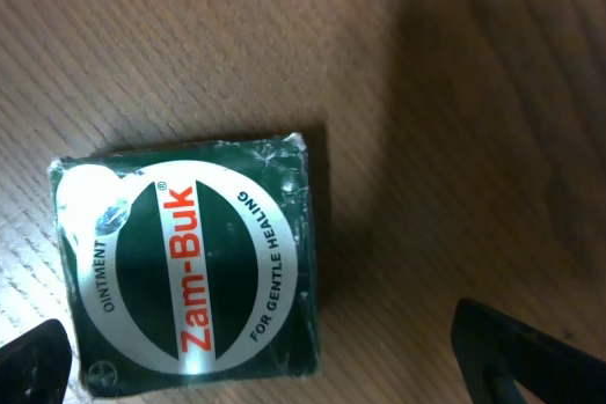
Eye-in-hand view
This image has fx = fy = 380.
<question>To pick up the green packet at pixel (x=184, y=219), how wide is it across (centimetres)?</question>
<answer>6.0</answer>
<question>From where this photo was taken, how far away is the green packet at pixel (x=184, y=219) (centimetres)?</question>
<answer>9.0</answer>
